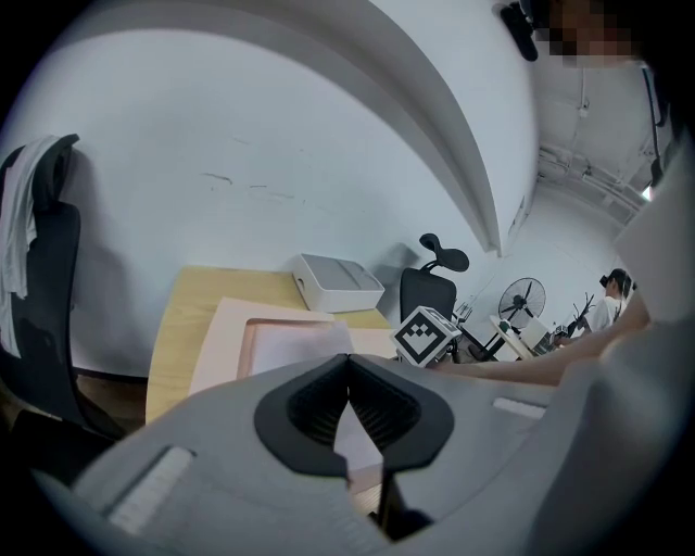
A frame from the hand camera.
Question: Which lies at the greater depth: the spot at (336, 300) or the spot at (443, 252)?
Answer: the spot at (443, 252)

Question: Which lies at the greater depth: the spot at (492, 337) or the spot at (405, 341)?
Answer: the spot at (492, 337)

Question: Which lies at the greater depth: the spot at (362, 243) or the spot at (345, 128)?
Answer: the spot at (362, 243)

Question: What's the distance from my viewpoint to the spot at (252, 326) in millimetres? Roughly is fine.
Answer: 323 mm

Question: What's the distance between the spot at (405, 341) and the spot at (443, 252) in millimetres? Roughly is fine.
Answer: 675 mm

